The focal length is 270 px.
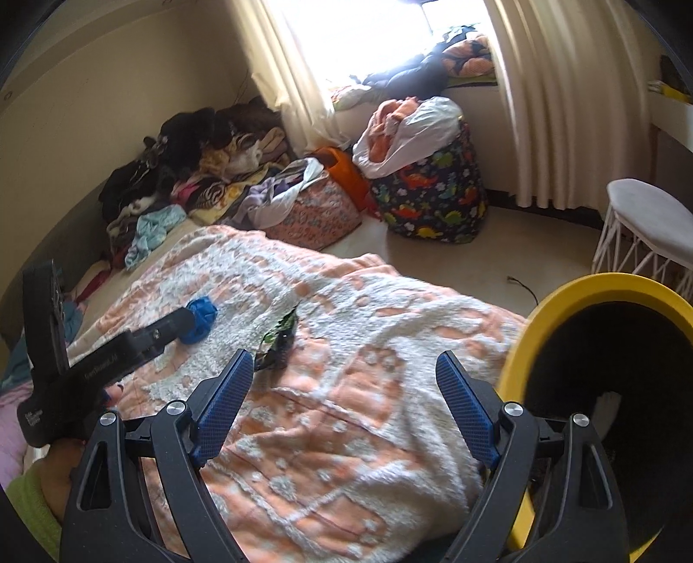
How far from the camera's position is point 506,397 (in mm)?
136

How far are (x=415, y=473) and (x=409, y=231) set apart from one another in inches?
44.26

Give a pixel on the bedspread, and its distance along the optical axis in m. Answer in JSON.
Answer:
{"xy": [347, 412], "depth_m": 0.185}

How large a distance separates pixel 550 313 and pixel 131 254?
1.467 metres

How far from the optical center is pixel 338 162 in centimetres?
142.6

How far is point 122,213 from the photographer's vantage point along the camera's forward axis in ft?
3.830

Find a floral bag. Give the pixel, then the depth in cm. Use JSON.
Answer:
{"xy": [321, 208], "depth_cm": 133.3}

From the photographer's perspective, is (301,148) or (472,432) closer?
(472,432)

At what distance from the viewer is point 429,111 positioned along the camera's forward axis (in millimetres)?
812

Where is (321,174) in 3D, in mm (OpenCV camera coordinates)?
(-131, -606, 1367)

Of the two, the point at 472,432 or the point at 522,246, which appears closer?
the point at 472,432

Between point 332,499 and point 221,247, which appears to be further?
point 221,247

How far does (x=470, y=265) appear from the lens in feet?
3.236

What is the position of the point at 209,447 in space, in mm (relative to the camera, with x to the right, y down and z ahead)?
(-45, 54, 68)

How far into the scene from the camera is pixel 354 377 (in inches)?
8.20

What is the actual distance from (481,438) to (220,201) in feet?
5.615

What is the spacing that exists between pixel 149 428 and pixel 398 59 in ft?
5.382

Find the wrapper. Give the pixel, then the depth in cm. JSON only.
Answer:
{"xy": [280, 336], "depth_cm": 23.8}

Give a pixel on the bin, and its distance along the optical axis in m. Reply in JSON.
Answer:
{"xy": [559, 312], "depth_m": 0.168}

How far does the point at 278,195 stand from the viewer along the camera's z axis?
1238 millimetres

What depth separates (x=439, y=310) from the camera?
0.237 metres
